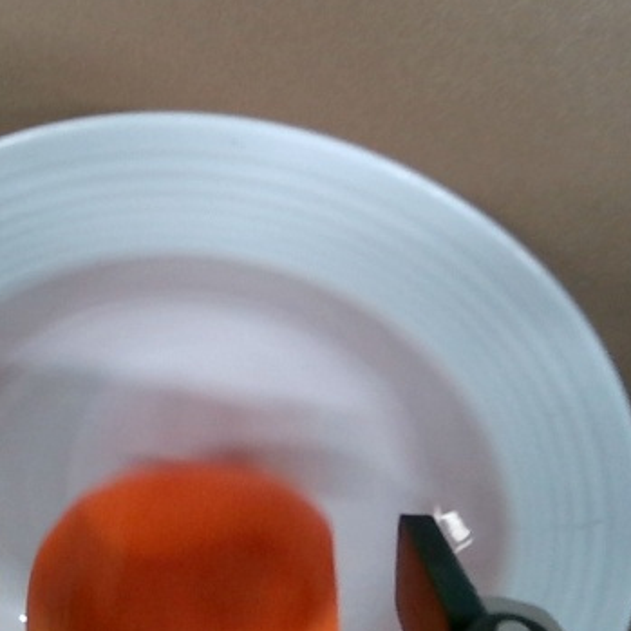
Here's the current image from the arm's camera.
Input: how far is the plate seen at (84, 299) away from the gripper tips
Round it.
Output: 6 centimeters
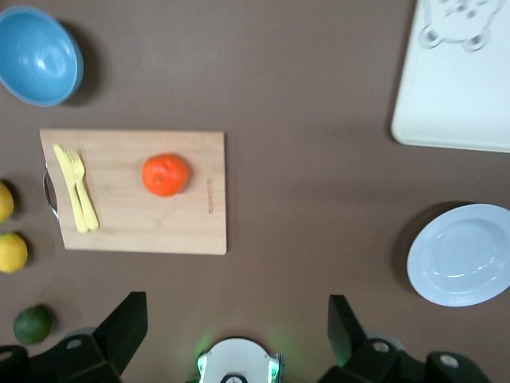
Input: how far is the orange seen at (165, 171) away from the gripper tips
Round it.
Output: 38 centimeters
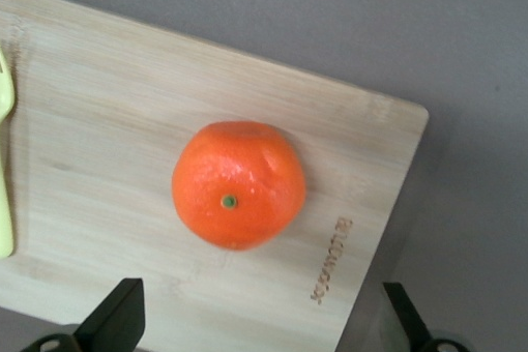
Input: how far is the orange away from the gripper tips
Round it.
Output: 7 centimeters
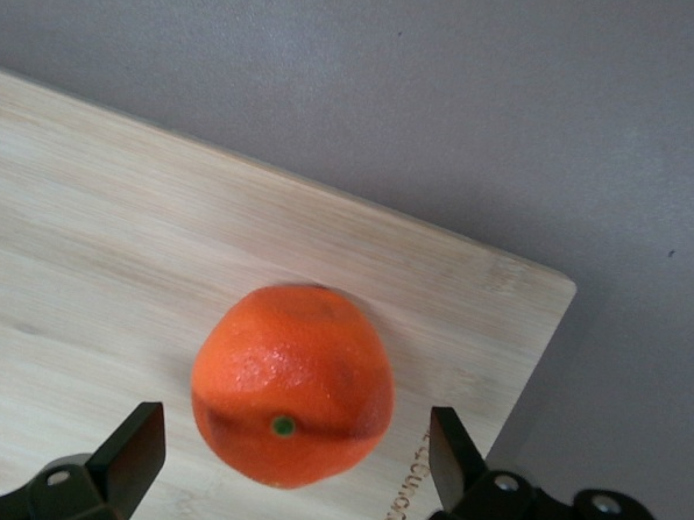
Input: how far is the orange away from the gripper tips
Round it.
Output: 3 centimeters
